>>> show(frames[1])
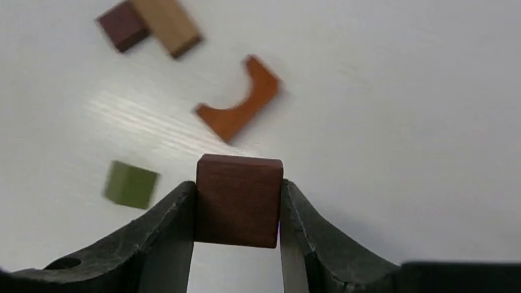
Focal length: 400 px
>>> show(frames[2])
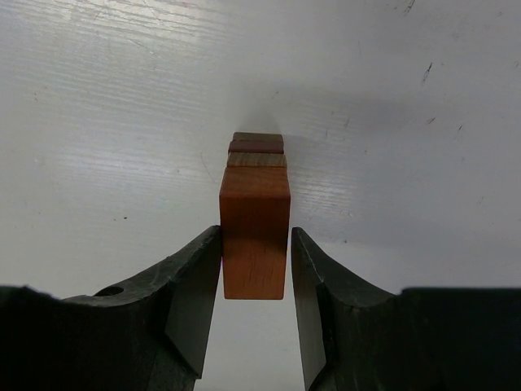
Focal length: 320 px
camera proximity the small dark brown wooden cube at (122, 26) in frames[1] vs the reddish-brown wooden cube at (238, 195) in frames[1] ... reddish-brown wooden cube
